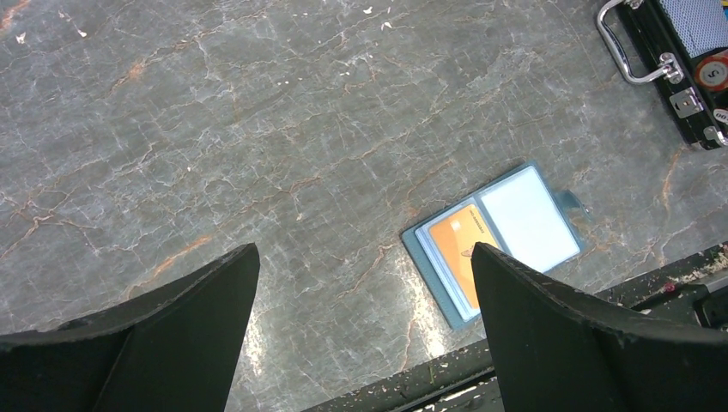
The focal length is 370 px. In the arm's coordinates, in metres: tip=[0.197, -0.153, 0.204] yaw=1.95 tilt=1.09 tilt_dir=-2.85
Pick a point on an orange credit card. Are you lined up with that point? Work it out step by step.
Orange credit card: pixel (461, 229)
Where the gripper would land, going straight down: (332, 271)
Gap right in the image: about 0.120 m
Gap up in the image: about 0.038 m
Image right, in the arm's axes = (cos(yaw), sin(yaw)) = (cos(1.95), sin(1.95)) = (-0.370, 0.929)
Image up, in the arm's axes = (-sin(yaw), cos(yaw)) = (-0.929, -0.370)
Move = gap right * image right + gap up * image up = 0.120 * (-0.370, 0.929) + 0.038 * (-0.929, -0.370) = (-0.080, 0.097) m
New position = tip + move = (0.197, -0.153) + (-0.080, 0.097) = (0.117, -0.056) m
Distance to move = sqrt((-0.080)^2 + 0.097^2) = 0.126 m
Lined up (within 0.02 m)? 0.126 >= 0.02, so no
